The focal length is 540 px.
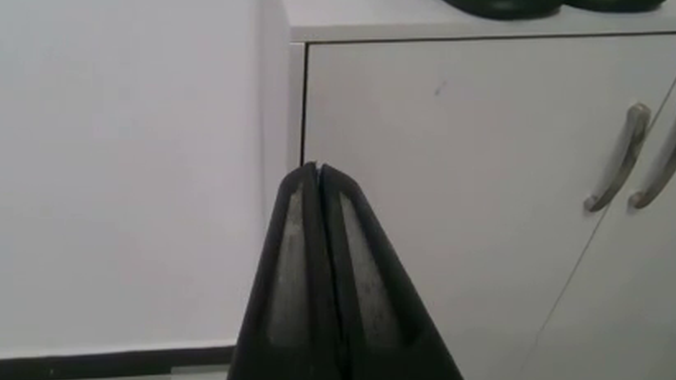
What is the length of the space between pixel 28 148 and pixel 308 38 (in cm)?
41.6

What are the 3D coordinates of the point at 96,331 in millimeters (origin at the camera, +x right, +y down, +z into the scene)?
(-343, 201, 723)

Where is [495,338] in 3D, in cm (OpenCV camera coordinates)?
(13.2, 12.6, 47.1)

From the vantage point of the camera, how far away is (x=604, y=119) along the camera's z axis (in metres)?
0.336

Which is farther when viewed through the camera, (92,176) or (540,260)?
(92,176)

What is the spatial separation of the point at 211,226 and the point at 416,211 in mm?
353

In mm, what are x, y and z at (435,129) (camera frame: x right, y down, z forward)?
(53, -34, 311)

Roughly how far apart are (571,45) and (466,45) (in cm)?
5.9

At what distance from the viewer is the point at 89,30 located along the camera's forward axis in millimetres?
479

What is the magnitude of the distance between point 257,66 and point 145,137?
5.63 inches

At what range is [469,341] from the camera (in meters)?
0.465

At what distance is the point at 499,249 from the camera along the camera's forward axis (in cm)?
39.3

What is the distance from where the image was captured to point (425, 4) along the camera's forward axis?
0.289 m

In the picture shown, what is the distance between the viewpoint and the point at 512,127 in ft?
1.062

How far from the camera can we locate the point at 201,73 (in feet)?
1.704

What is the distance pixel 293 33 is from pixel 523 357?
1.247 feet

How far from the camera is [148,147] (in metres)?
0.558

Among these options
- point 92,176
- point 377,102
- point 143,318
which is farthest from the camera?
point 143,318

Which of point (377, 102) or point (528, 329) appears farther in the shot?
point (528, 329)

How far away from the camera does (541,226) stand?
1.269 ft

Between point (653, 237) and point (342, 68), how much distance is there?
0.285 metres

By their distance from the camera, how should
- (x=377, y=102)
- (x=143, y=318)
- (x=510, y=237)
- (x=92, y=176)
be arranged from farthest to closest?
(x=143, y=318) → (x=92, y=176) → (x=510, y=237) → (x=377, y=102)
